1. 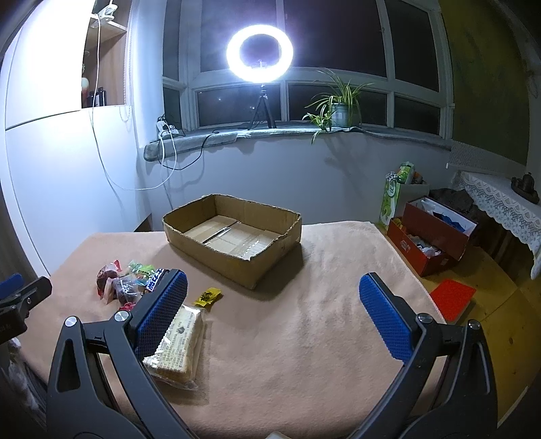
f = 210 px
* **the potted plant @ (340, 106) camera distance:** 69.8 cm
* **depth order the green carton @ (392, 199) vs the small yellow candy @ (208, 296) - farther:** the green carton
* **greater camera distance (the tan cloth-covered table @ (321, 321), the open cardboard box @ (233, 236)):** the open cardboard box
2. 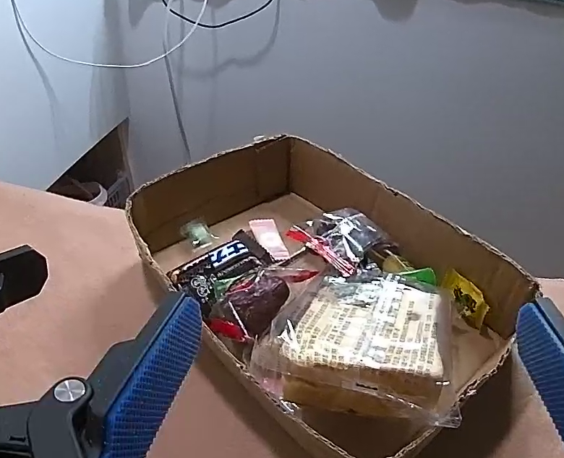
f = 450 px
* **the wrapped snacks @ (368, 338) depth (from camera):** 21.3 cm
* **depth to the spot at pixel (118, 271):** 34.9 cm
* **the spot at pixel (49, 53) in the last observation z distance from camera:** 56.1 cm
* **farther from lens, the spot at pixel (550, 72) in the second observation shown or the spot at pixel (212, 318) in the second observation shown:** the spot at pixel (550, 72) in the second observation shown
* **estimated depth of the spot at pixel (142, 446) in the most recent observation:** 8.2 cm
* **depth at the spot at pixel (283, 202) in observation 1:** 88.1 cm
